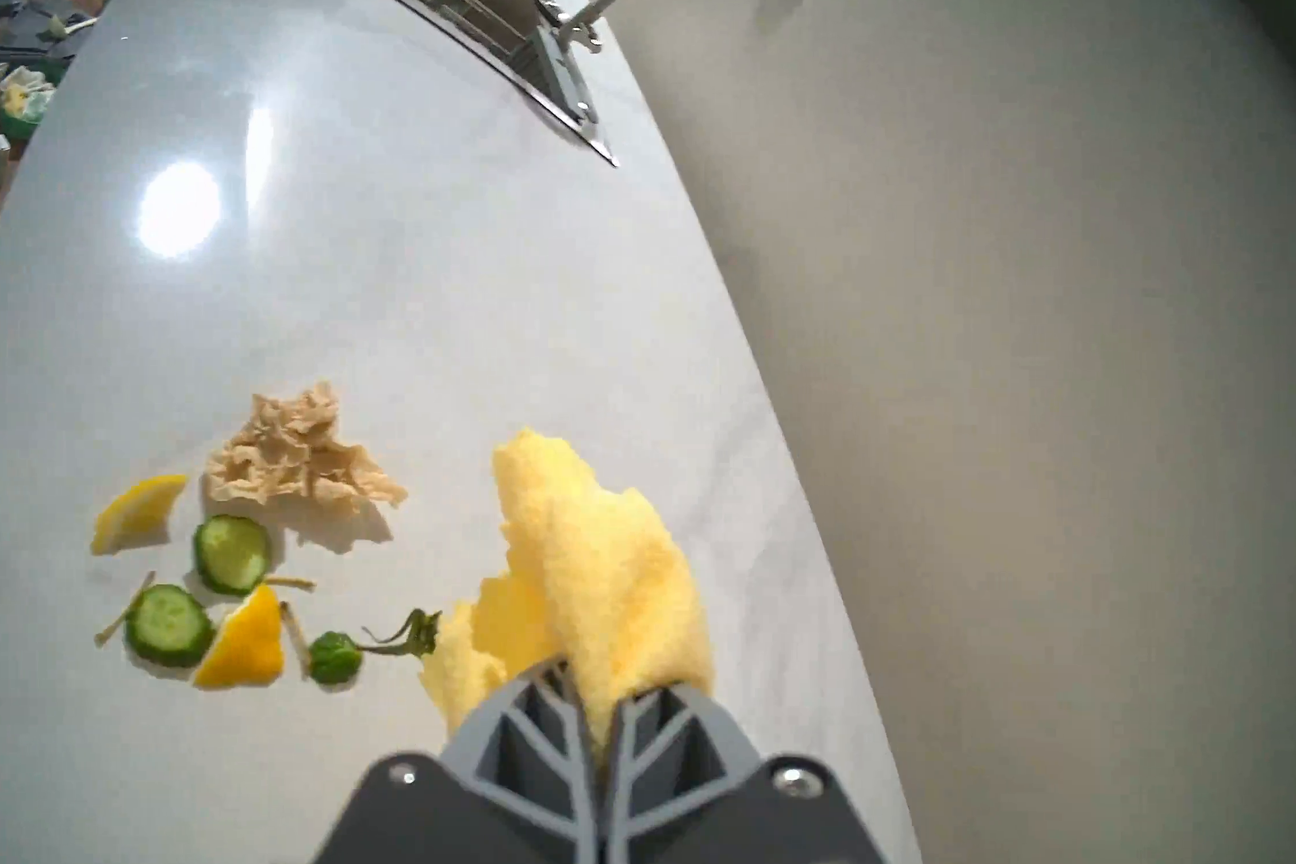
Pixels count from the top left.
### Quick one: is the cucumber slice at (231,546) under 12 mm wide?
no

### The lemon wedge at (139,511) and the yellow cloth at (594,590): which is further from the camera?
lemon wedge

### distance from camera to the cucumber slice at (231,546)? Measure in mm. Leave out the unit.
194

